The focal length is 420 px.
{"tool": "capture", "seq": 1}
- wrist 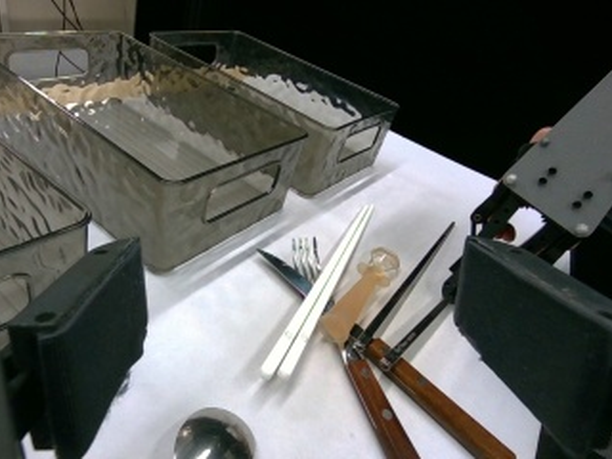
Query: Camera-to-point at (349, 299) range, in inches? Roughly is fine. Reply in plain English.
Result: In this image, the depth of the point at (349, 299) is roughly 11in.
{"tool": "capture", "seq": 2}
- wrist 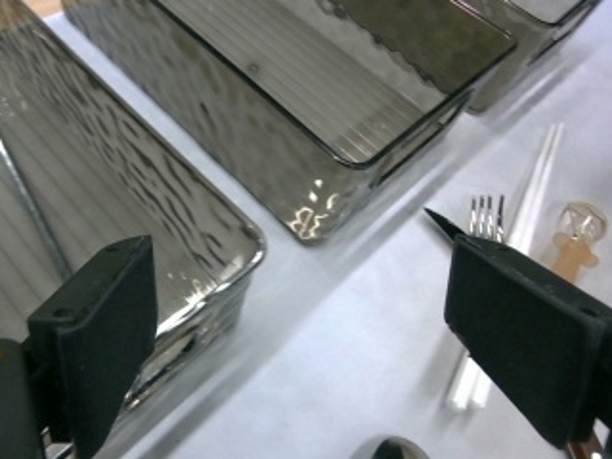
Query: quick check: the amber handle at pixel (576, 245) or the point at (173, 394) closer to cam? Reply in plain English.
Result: Measured from the camera, the closer of the amber handle at pixel (576, 245) and the point at (173, 394) is the point at (173, 394).
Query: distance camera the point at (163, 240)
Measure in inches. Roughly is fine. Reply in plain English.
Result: The point at (163, 240) is at a depth of 9in.
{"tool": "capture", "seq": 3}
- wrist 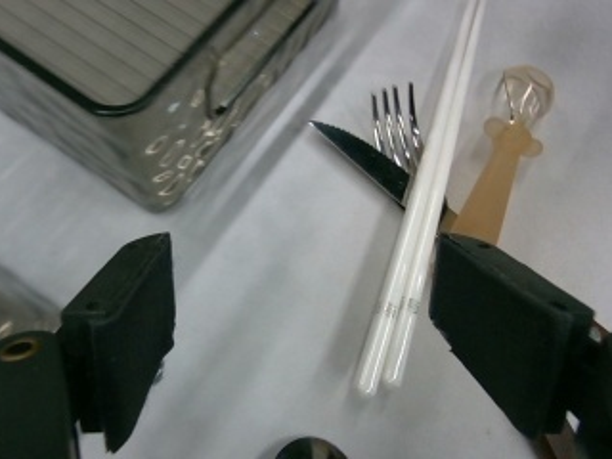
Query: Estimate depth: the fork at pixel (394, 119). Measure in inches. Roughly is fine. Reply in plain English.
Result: From the viewpoint of this photo, the fork at pixel (394, 119) is 8in away.
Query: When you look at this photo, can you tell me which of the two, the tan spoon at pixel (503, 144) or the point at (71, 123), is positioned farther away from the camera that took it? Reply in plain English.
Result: For the tan spoon at pixel (503, 144) versus the point at (71, 123), the deeper object is the tan spoon at pixel (503, 144).
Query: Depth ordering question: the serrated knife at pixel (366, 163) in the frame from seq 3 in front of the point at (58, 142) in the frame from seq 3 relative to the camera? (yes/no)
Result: No
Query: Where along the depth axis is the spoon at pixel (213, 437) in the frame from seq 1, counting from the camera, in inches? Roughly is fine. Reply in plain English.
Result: The spoon at pixel (213, 437) in the frame from seq 1 sits 8in from the camera.
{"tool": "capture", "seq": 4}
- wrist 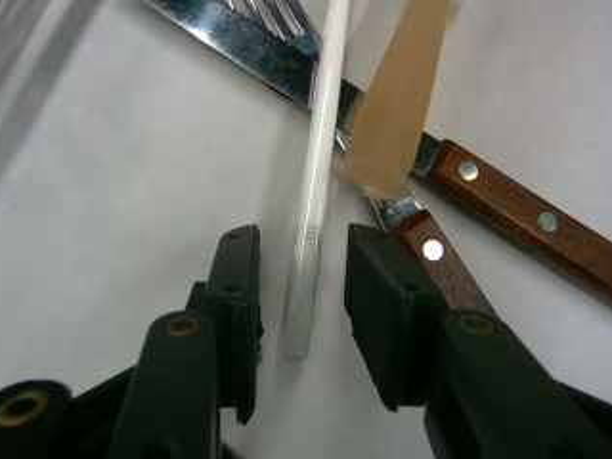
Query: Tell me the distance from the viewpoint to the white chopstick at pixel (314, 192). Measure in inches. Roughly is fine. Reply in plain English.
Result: In camera coordinates, the white chopstick at pixel (314, 192) has a depth of 4in.
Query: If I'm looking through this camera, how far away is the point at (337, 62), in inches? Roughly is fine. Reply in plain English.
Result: The image puts the point at (337, 62) at a depth of 5in.
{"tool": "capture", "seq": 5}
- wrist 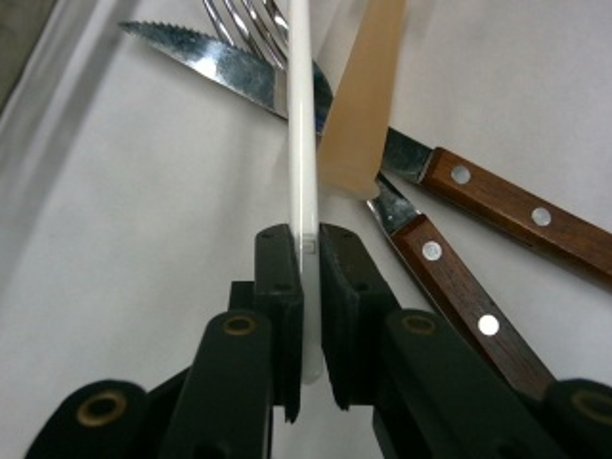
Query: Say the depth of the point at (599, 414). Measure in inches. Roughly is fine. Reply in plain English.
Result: The depth of the point at (599, 414) is 2in.
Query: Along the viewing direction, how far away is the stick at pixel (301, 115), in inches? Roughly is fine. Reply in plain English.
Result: Looking through the camera, the stick at pixel (301, 115) is about 4in away.
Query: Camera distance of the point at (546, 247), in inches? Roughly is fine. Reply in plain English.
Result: The depth of the point at (546, 247) is 5in.
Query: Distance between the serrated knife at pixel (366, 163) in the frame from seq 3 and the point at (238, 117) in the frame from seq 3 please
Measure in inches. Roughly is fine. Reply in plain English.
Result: Straight-line distance, the serrated knife at pixel (366, 163) in the frame from seq 3 to the point at (238, 117) in the frame from seq 3: 2in.
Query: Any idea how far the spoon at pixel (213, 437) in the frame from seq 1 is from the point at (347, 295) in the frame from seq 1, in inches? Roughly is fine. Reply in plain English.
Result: The straight-line distance between the spoon at pixel (213, 437) in the frame from seq 1 and the point at (347, 295) in the frame from seq 1 is 5in.
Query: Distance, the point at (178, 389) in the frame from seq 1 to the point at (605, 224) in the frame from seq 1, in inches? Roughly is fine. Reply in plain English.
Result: In the real scene, the point at (178, 389) in the frame from seq 1 and the point at (605, 224) in the frame from seq 1 are separated by 11in, point to point.
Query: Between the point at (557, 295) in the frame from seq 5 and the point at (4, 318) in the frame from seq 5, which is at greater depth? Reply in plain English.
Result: Between the point at (557, 295) in the frame from seq 5 and the point at (4, 318) in the frame from seq 5, the object deeper in the scene is the point at (557, 295) in the frame from seq 5.
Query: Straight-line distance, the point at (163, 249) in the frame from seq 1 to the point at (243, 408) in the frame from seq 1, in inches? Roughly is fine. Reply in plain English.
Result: The point at (243, 408) in the frame from seq 1 lies at a distance from the point at (163, 249) in the frame from seq 1 of about 4in.
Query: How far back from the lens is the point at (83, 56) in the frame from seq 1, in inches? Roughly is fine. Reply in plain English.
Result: The distance between the lens and the point at (83, 56) in the frame from seq 1 is 16in.
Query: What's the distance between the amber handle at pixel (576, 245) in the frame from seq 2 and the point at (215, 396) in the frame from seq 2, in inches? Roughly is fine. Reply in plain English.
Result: A string stretched from the amber handle at pixel (576, 245) in the frame from seq 2 to the point at (215, 396) in the frame from seq 2 would measure 9in.
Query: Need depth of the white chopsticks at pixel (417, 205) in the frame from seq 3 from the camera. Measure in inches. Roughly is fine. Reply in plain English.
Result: The camera sees the white chopsticks at pixel (417, 205) in the frame from seq 3 at a depth of 7in.
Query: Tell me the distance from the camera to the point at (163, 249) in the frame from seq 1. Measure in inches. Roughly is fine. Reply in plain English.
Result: The point at (163, 249) in the frame from seq 1 has a depth from the camera of 10in.
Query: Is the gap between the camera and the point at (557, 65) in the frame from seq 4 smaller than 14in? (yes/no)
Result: Yes
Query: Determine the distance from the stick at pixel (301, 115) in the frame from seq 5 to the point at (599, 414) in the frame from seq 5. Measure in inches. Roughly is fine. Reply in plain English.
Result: From the stick at pixel (301, 115) in the frame from seq 5 to the point at (599, 414) in the frame from seq 5 it is 3in.
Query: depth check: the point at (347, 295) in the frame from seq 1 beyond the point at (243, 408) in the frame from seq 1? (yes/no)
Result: Yes
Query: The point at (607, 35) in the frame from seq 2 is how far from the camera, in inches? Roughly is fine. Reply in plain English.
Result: The camera sees the point at (607, 35) in the frame from seq 2 at a depth of 17in.
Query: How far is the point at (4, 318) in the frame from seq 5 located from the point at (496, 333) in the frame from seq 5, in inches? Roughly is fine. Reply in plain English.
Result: The distance of the point at (4, 318) in the frame from seq 5 from the point at (496, 333) in the frame from seq 5 is about 6in.
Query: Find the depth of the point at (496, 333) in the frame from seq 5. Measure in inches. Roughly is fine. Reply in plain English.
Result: From the lens, the point at (496, 333) in the frame from seq 5 is about 5in away.
